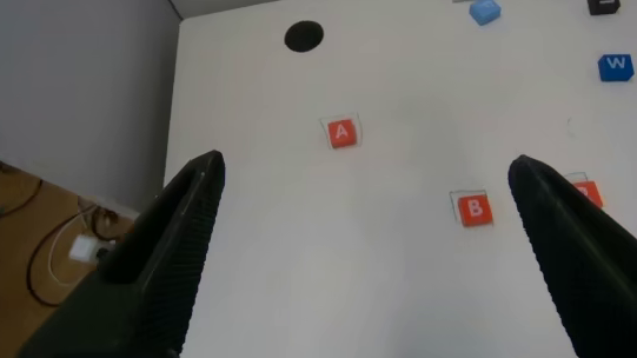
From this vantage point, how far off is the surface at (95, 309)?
approximately 7.1 centimetres
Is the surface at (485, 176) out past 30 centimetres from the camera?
yes
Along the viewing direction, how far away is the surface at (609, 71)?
approximately 43.7 centimetres
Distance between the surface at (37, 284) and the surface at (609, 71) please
approximately 164.7 centimetres
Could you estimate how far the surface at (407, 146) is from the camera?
approximately 46.3 centimetres
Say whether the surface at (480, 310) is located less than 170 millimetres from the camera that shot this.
no
